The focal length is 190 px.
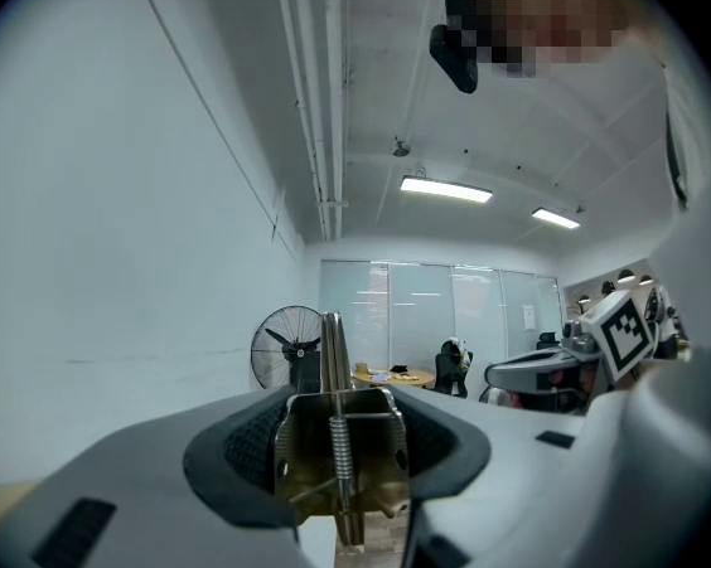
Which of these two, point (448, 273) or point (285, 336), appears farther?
point (448, 273)

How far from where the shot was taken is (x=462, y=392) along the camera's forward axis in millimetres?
2074

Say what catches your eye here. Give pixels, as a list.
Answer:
- metal spring clamp (341, 451)

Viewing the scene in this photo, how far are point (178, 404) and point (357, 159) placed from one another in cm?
313.1

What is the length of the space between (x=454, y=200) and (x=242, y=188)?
3908 millimetres

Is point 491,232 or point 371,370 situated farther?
point 491,232

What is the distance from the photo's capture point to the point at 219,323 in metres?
0.857

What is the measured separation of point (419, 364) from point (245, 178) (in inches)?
122.45

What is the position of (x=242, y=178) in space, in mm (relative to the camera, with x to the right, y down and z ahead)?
(-706, -689, 1006)

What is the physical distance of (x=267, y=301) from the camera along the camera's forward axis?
5.127ft

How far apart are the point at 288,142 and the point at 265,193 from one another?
3.181ft

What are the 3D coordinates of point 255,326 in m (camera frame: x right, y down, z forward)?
(-0.758, 0.327, 1.304)

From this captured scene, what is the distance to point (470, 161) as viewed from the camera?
8.437 feet

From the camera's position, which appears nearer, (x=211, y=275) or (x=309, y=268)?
(x=211, y=275)

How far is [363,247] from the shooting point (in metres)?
3.202

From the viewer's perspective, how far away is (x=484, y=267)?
326.8 cm

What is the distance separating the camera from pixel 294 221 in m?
2.397

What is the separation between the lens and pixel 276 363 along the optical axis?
54.62 inches
